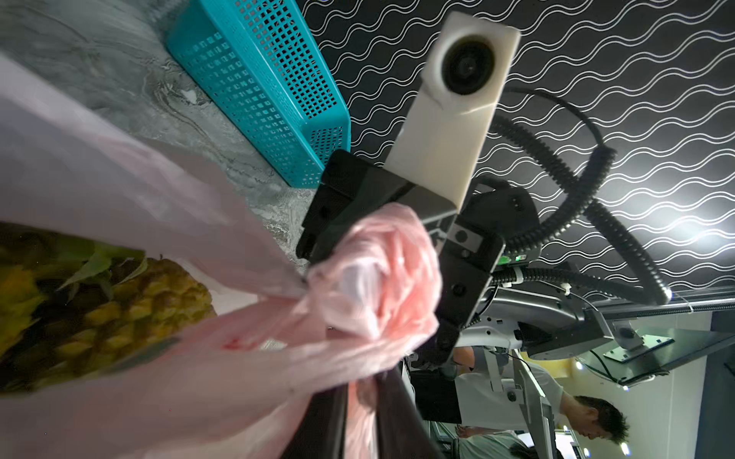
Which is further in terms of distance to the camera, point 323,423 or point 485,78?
point 485,78

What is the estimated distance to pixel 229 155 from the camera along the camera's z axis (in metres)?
0.379

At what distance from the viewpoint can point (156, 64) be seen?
0.302 m

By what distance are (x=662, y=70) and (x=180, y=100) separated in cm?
79.5

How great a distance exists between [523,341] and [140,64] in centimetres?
55.6

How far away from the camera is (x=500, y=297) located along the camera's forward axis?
0.982ft

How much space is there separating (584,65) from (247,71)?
1.980 ft

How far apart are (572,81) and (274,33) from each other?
586 millimetres

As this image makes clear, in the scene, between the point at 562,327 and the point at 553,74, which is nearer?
the point at 562,327

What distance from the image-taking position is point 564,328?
33.3 centimetres

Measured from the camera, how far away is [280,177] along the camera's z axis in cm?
48.9

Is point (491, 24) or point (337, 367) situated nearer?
point (337, 367)

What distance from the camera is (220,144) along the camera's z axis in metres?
0.368

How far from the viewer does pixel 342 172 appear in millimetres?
144

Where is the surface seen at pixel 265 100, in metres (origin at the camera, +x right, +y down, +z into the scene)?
(-0.131, -0.148, 0.349)

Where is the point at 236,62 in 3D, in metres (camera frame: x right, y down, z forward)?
(-0.150, -0.174, 0.309)

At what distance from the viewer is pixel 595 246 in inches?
24.22
